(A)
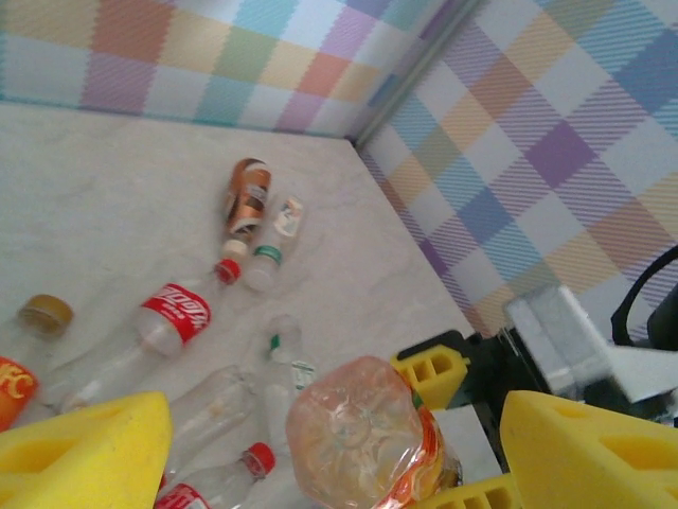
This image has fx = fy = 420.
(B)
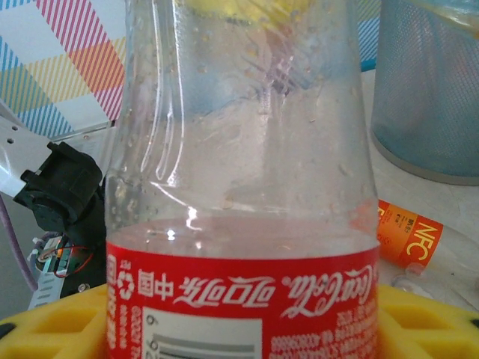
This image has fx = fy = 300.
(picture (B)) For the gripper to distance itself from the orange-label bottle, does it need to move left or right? left
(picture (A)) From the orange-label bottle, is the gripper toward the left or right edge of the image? right
